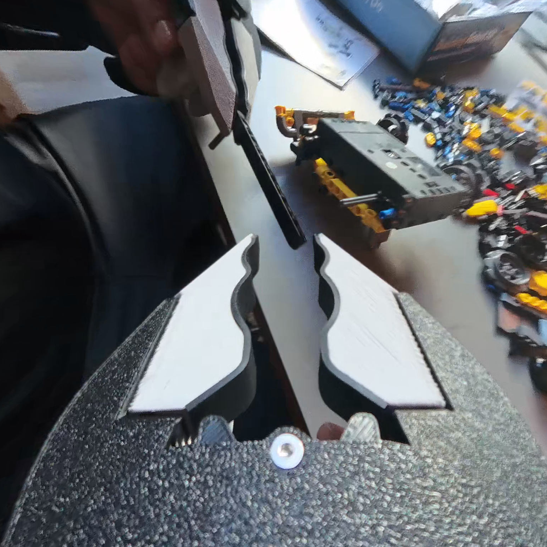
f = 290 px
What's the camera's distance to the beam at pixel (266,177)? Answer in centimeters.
16.4

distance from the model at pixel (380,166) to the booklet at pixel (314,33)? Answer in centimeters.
28.8

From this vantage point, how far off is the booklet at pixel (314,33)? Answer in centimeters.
34.8

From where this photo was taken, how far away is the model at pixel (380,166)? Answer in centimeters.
17.7

